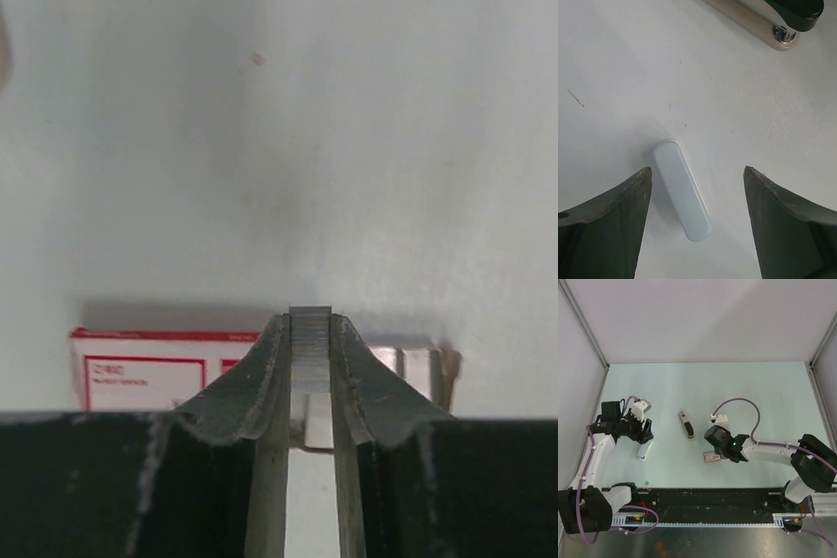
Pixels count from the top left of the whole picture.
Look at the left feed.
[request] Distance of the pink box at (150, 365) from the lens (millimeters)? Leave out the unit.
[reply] 171
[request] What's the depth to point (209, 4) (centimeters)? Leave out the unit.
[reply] 16.5
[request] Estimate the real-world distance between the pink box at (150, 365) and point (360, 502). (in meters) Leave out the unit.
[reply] 0.127
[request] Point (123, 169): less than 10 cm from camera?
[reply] No
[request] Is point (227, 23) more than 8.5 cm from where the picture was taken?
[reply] Yes
